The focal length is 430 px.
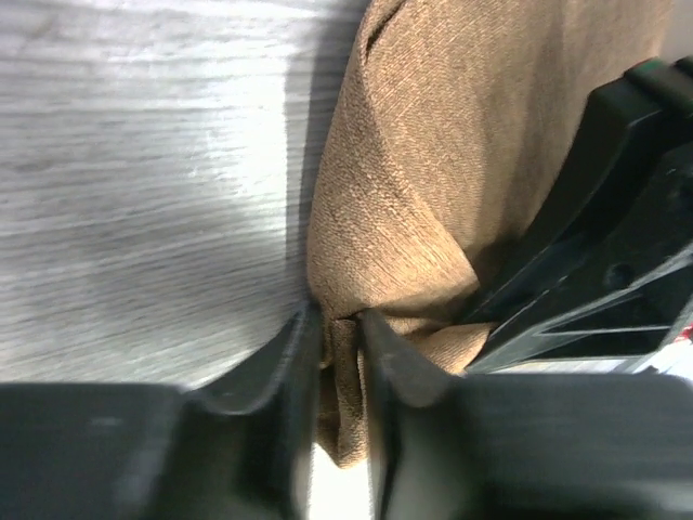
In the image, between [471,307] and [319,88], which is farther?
[471,307]

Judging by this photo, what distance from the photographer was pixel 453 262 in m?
0.161

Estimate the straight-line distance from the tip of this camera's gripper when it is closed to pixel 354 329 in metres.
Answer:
0.008

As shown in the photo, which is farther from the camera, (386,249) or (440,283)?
(440,283)

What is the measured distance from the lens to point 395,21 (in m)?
0.123

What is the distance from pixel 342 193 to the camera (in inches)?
5.01

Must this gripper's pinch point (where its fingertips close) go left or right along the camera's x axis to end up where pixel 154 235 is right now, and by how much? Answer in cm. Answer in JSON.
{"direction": "left", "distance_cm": 4.7}

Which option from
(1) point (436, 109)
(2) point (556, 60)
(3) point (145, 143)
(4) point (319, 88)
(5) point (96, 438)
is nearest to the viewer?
(5) point (96, 438)

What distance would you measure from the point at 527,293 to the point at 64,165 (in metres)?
0.165

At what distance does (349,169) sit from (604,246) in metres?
0.090

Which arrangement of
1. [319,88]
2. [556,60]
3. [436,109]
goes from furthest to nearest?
[556,60] > [436,109] > [319,88]

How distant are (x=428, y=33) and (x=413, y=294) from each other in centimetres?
8.7

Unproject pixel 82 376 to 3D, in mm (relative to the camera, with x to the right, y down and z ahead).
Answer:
(-72, 31, 114)

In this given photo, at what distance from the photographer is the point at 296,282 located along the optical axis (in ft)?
0.475

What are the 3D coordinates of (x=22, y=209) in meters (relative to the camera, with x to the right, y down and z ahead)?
(-0.071, -0.012, 0.092)

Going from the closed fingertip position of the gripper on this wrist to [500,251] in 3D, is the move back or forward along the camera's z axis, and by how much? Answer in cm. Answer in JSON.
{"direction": "forward", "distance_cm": 4.6}

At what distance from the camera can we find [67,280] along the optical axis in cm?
10.3

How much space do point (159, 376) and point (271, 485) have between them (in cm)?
8.3

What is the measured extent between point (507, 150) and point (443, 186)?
0.036m

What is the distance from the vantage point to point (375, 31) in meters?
0.122

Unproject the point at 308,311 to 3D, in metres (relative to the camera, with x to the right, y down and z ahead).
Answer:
(-0.012, 0.015, 0.134)

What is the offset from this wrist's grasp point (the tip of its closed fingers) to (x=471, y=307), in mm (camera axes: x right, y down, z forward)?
(57, 1, 33)

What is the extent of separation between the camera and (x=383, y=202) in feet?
0.426

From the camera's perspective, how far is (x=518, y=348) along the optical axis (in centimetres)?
17.6

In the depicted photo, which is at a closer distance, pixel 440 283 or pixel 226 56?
pixel 226 56

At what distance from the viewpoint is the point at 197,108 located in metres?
0.104

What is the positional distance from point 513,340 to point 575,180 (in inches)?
2.56
